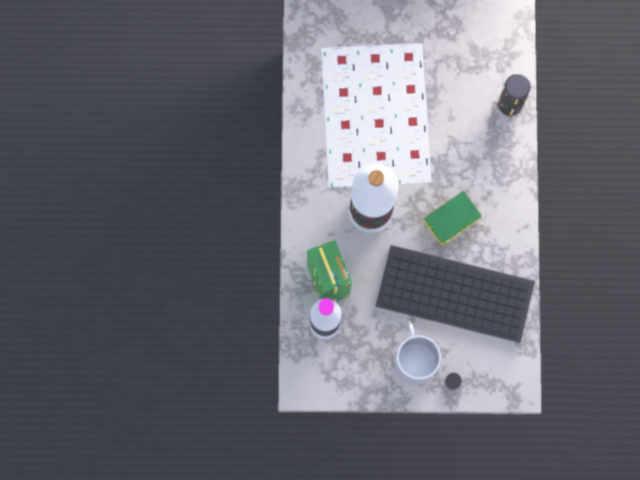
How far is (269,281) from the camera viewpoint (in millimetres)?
4345

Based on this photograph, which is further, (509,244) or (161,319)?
(161,319)

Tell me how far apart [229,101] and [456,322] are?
1.19 m

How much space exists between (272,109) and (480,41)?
36.57 inches

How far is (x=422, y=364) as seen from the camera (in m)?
3.49

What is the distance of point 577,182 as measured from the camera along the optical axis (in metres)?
4.40

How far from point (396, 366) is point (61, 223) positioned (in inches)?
49.45

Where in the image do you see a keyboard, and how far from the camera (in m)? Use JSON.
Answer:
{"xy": [455, 293], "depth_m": 3.508}

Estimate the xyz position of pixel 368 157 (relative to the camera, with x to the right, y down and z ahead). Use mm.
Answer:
(100, -170, 3576)

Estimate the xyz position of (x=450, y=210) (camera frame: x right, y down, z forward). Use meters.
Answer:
(0.265, -0.060, 3.530)

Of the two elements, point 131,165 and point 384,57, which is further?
point 131,165

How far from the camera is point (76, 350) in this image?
14.132ft

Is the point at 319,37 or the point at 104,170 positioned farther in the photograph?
the point at 104,170

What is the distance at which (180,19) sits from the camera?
4477 mm

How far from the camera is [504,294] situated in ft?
11.50

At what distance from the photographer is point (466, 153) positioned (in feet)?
11.74

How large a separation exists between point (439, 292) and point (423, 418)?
0.84 metres

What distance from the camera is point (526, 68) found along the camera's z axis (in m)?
3.62
